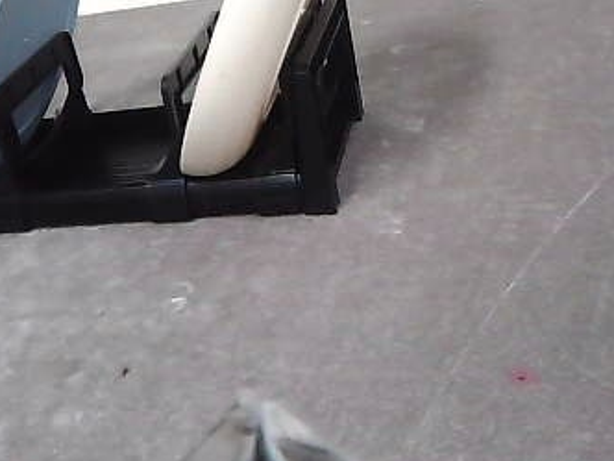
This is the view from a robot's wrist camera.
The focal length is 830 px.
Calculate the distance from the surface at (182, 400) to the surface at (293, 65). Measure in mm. 162 millimetres.
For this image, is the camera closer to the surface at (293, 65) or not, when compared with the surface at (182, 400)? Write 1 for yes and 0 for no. 0
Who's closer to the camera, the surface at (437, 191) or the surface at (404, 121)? The surface at (437, 191).
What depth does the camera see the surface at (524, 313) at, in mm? 332 millimetres.
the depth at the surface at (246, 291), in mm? 381 millimetres.
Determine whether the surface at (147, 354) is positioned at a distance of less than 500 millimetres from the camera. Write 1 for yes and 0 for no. 1
